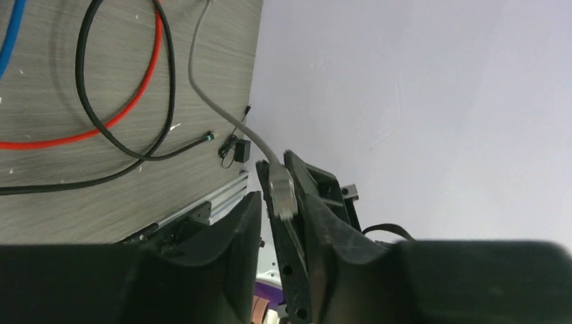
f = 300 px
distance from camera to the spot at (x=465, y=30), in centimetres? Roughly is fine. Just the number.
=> 61
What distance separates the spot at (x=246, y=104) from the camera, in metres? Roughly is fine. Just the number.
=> 0.72
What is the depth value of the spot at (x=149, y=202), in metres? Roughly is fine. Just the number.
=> 0.45
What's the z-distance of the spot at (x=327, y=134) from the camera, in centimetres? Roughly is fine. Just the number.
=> 72
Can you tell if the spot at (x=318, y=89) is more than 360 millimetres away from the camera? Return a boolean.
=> True
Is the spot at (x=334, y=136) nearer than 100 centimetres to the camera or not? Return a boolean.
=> True
